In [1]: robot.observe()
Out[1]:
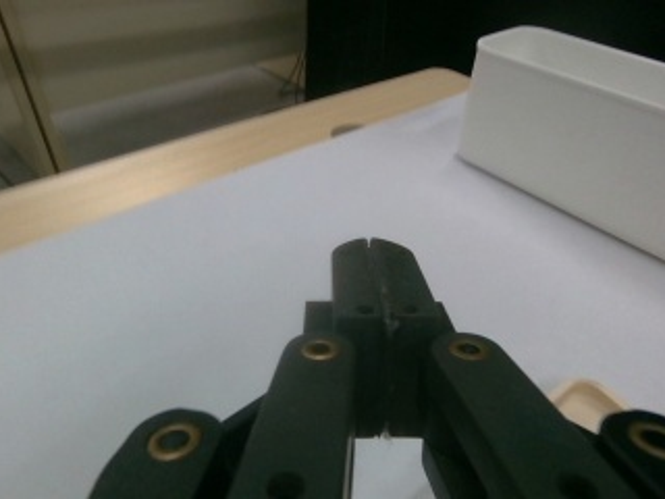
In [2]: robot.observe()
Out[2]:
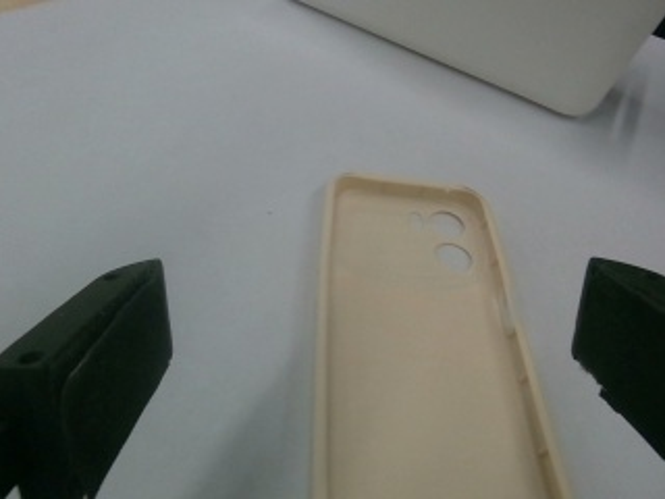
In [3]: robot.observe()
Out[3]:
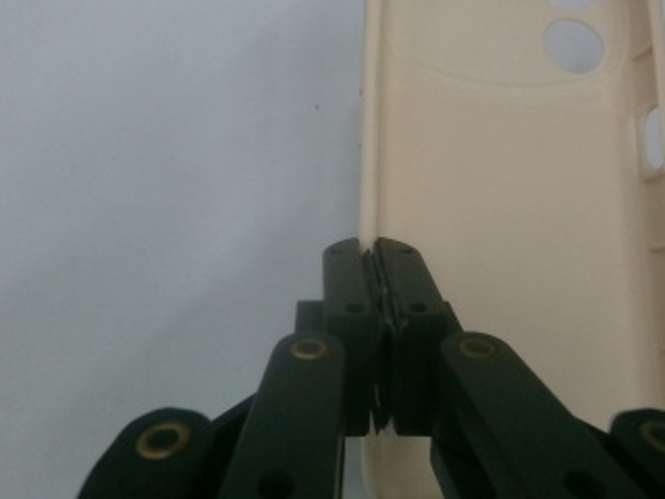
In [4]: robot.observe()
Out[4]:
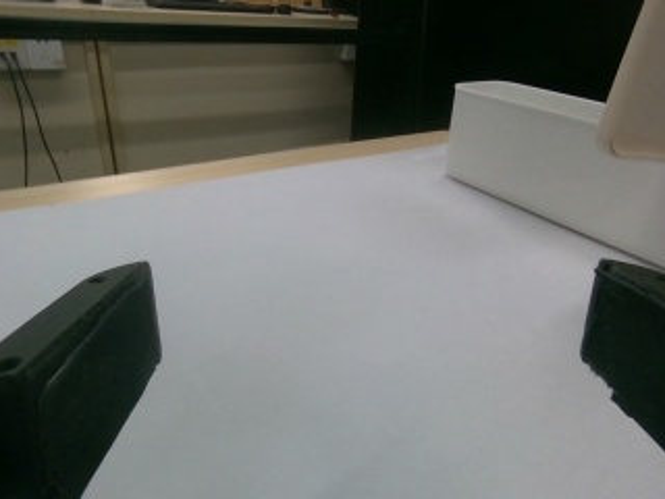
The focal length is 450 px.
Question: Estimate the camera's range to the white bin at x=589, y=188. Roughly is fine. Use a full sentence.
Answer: From the viewpoint of this photo, the white bin at x=589, y=188 is 38 cm away.

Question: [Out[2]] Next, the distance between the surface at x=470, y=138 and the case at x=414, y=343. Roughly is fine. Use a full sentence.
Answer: The distance of the surface at x=470, y=138 from the case at x=414, y=343 is about 16 cm.

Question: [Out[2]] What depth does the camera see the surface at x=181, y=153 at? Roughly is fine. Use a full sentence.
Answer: The depth of the surface at x=181, y=153 is 23 cm.

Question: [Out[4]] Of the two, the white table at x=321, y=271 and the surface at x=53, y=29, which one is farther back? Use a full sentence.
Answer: Of the white table at x=321, y=271 and the surface at x=53, y=29, the camera is farther from the surface at x=53, y=29.

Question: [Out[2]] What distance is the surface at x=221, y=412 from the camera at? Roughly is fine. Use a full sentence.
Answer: The z-distance from the camera to the surface at x=221, y=412 is 15 cm.

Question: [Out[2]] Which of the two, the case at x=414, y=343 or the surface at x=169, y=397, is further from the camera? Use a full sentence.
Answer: Between the case at x=414, y=343 and the surface at x=169, y=397, the greater distance from the camera belongs to the case at x=414, y=343.

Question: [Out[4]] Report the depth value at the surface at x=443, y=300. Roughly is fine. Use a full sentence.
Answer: In camera coordinates, the surface at x=443, y=300 has a depth of 30 cm.

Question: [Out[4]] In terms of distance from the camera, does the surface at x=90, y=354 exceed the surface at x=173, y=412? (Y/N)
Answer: N

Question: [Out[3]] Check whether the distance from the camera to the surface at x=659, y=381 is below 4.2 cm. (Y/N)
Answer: N

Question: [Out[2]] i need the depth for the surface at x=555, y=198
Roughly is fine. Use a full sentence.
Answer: Relative to the camera, the surface at x=555, y=198 sits at a depth of 26 cm.

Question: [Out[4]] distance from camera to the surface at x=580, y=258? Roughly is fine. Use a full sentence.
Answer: The surface at x=580, y=258 sits 36 cm from the camera.

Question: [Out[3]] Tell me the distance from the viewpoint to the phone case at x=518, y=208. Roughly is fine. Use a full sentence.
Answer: Along the camera's viewing axis, the phone case at x=518, y=208 is 11 cm out.

